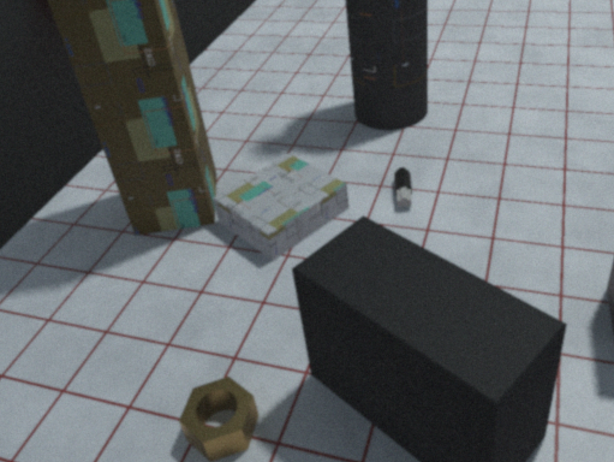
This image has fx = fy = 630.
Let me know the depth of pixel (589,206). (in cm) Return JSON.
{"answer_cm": 49.8}

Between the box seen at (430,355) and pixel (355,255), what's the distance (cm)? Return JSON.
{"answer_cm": 7.7}

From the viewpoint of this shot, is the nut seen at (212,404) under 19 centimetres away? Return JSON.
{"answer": false}

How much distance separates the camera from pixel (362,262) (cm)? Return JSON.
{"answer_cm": 34.3}

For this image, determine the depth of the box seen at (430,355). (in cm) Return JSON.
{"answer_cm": 29.1}

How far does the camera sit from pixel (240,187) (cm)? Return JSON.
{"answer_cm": 52.8}

